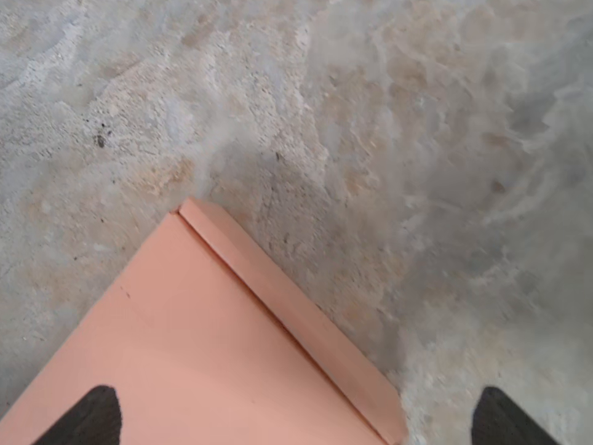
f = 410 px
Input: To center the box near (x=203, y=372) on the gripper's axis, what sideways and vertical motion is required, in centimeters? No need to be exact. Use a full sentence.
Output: The gripper should go 3 centimeters to the left and 3 centimeters down.
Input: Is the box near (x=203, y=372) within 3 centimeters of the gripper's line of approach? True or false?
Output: False.
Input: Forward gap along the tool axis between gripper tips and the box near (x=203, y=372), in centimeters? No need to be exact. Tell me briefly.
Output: Roughly 4 centimeters ahead of the tips.
